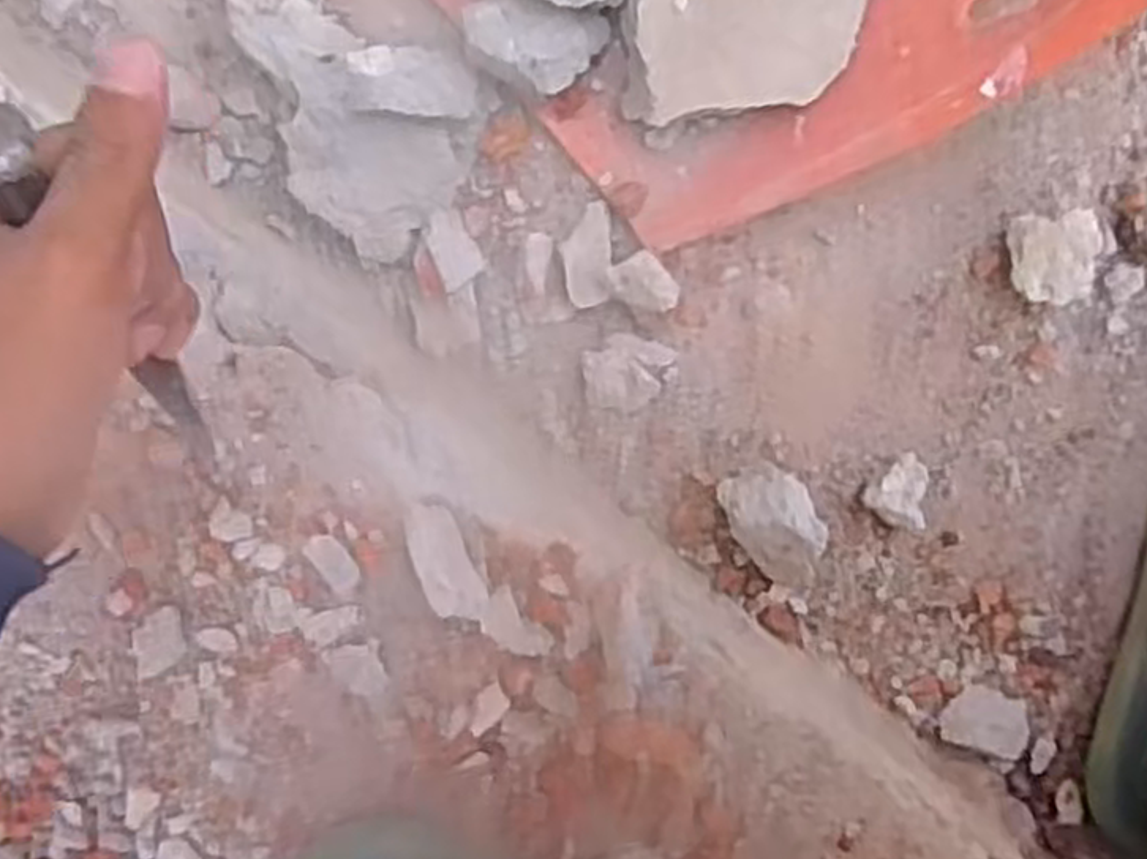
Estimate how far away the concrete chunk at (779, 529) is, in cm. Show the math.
Endpoints: (745, 469), (808, 589)
True span ≈ 6.6 cm
Span in pixels = √((808 - 745)² + (589 - 469)²) = 136 px
Focal length ≈ 1180 px
Distance from the camera = focal length · true span / span in pixels = 1180 · 6.6 / 136 = 57.3 cm
